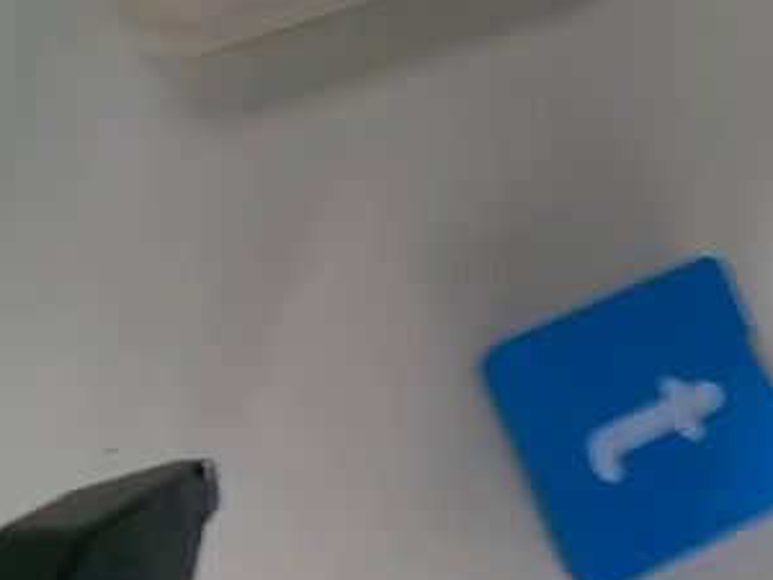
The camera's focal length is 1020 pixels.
1. Do you know how wide the blue block is? Roughly is fine. Answer in a sentence.
It measures about 3 cm.
2. How far into the scene is the blue block, counting from the camera? Roughly is fine. Tell me briefly.
13 cm from the camera.
